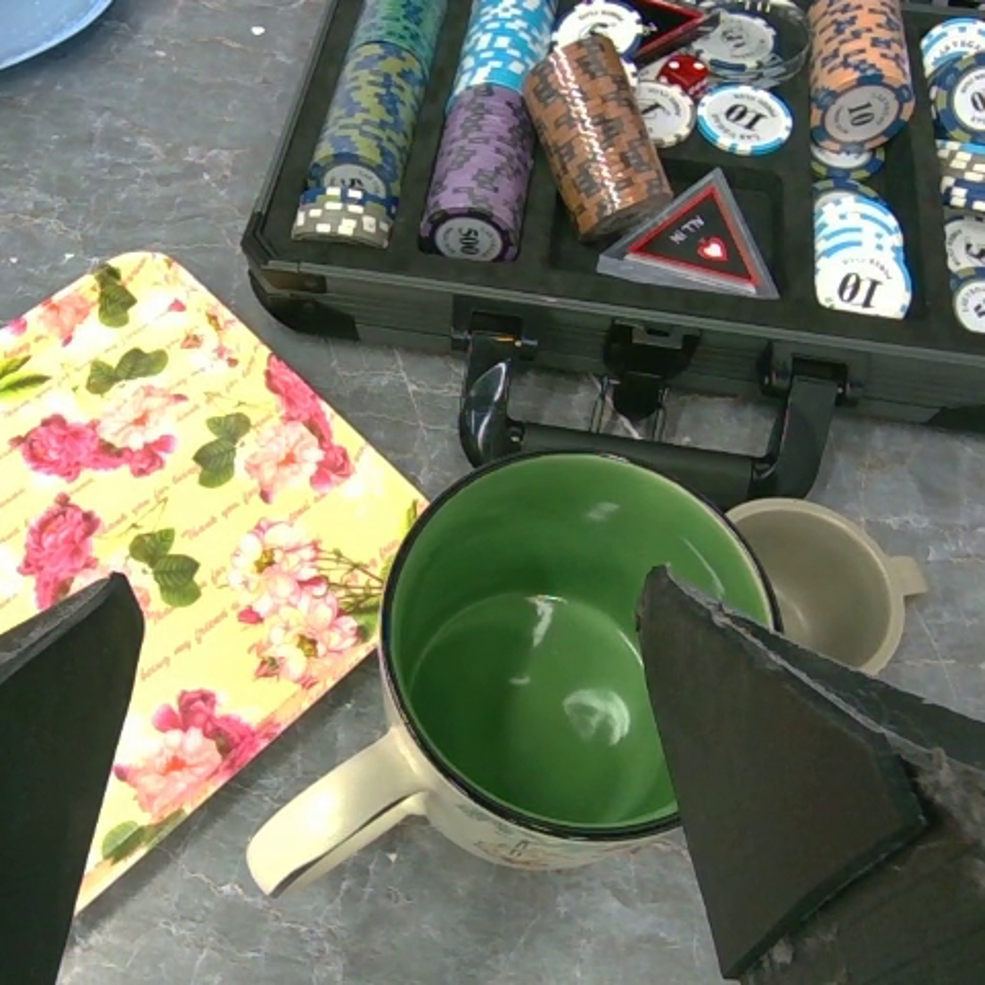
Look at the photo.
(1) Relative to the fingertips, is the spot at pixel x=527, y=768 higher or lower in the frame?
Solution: lower
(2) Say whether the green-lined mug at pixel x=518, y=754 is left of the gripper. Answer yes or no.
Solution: no
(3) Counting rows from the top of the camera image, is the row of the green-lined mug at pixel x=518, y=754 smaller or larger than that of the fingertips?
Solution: larger
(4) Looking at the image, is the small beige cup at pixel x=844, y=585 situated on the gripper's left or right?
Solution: right
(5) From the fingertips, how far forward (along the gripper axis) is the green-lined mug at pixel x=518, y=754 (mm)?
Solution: 44 mm
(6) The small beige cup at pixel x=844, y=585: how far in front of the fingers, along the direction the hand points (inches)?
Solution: 3 in
